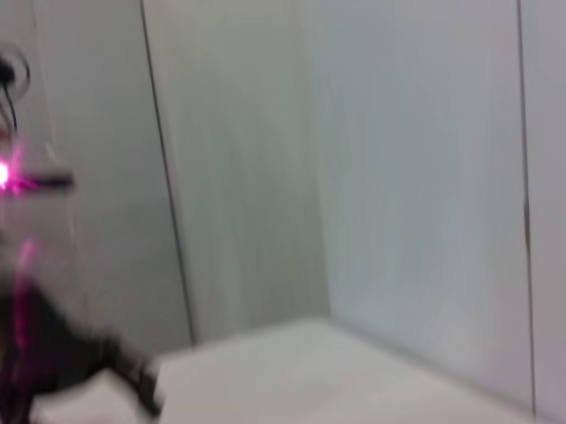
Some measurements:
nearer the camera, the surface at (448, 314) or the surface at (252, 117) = surface at (448, 314)
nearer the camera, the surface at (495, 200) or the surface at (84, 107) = surface at (495, 200)
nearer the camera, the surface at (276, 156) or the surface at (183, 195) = surface at (276, 156)
